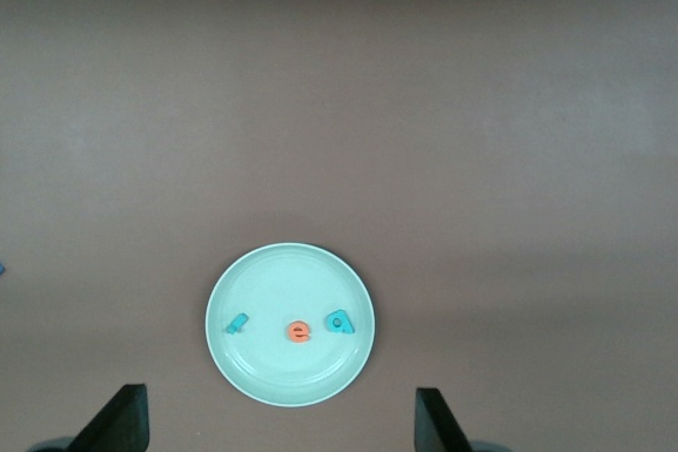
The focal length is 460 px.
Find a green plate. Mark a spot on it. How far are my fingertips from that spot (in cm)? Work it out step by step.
Where the fingertips would meet: at (285, 397), depth ≈ 16.4 cm
Green plate: at (290, 377), depth ≈ 55.8 cm
Ahead = object depth - fingertip depth = 55.8 - 16.4 = 39.4 cm
Right of the fingertips ≈ -1.9 cm
Down from the fingertips ≈ 11.9 cm
Straight-line distance = sqrt(ahead^2 + right^2 + down^2) = sqrt(39.4^2 + (-1.9)^2 + 11.9^2) = 41.2 cm
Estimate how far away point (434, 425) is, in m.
0.123
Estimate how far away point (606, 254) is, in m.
0.543
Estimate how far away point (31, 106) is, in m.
0.534
